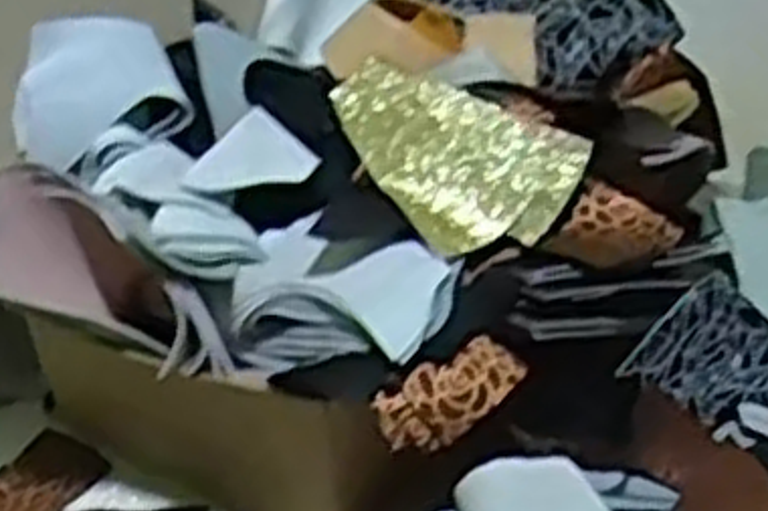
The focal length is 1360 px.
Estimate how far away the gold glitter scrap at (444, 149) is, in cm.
66.1
